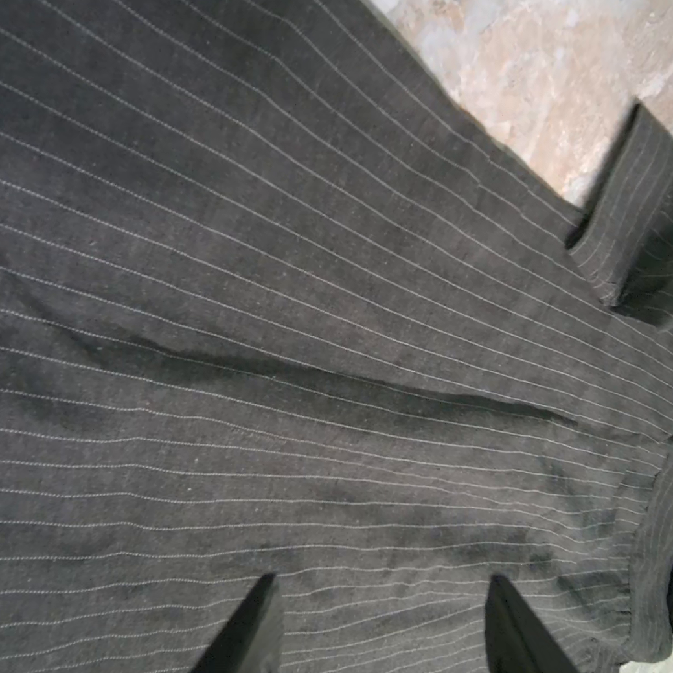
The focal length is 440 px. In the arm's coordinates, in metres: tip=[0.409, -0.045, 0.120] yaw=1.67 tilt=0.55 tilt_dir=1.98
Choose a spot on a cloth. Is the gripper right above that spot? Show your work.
Cloth: pixel (190, 327)
Going straight down, the gripper lands at: (244, 401)
Error right in the picture ≈ -0.017 m
Error up in the picture ≈ 0.033 m
Picture right, in the arm's axes = (cos(yaw), sin(yaw)) = (cos(1.67), sin(1.67)) = (-0.099, 0.995)
Picture up, in the arm's axes = (-sin(yaw), cos(yaw)) = (-0.995, -0.099)
Move = error right × picture right + error up × picture up = -0.017 × (-0.099, 0.995) + 0.033 × (-0.995, -0.099) = (-0.031, -0.020) m
Goal = tip + move = (0.409, -0.045) + (-0.031, -0.020) = (0.378, -0.065) m
Length of the move = √((-0.031)² + (-0.020)²) = 0.037 m
Lined up (within 0.02 m)? 0.037 ≥ 0.02, so no
